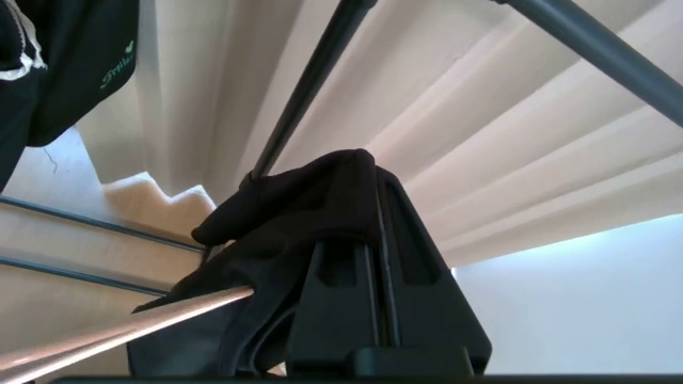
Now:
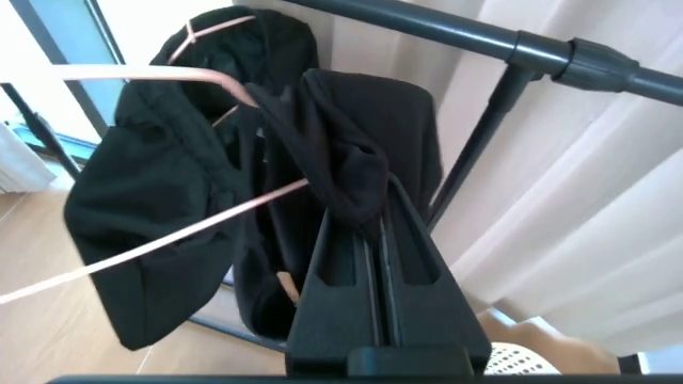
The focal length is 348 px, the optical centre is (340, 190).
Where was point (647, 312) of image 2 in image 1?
[465, 238]
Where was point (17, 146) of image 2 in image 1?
out of view
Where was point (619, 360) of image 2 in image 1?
hidden
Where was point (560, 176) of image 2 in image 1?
[421, 112]
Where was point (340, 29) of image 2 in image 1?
out of view
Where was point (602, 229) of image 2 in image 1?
[447, 168]
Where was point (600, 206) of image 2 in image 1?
[449, 146]
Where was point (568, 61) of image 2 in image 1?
out of view
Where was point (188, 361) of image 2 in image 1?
out of view
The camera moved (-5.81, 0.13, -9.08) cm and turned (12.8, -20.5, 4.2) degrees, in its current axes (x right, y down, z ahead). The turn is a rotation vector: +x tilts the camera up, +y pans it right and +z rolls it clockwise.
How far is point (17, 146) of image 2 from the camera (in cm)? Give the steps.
Match in image 1: out of view, so can't triangulate
Depth by eye ≈ 123.5 cm
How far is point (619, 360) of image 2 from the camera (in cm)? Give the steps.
Match in image 1: hidden, so can't triangulate
Depth by eye ≈ 124.7 cm
